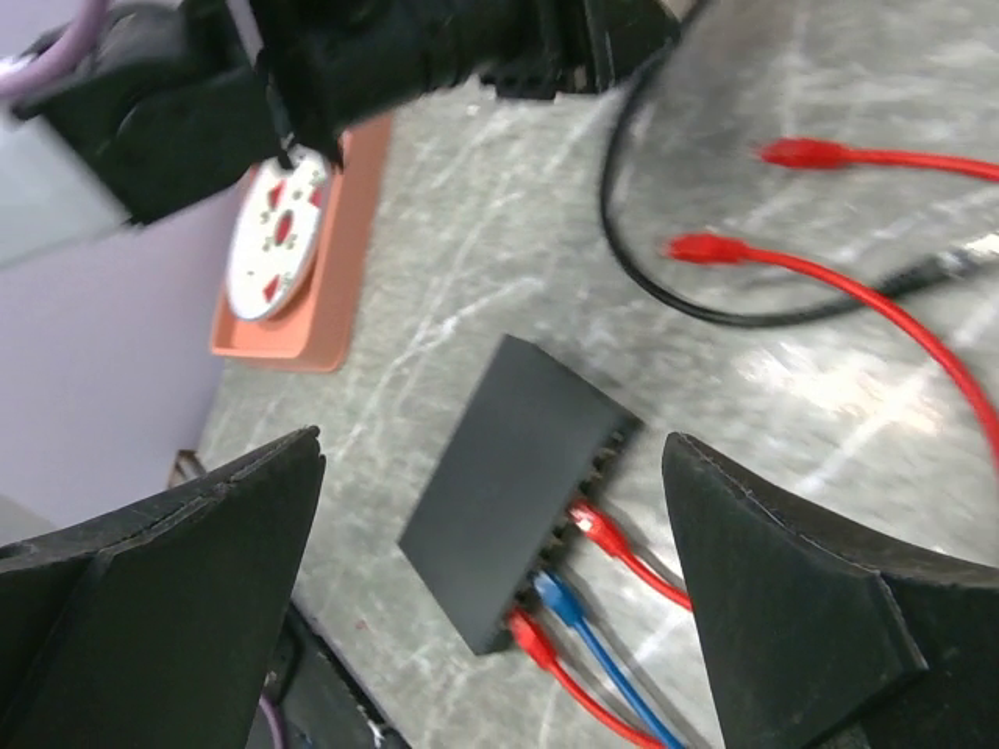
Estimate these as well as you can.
<question>Sideways adjustment for the red plug at (x=789, y=152)? I need it in cm. Just the number. Positive means right.</question>
<answer>13.6</answer>
<question>Tell me how much farther the gripper must advance to line up with the red plug at (x=789, y=152). I need it in cm. Just the number.</question>
<answer>18.7</answer>
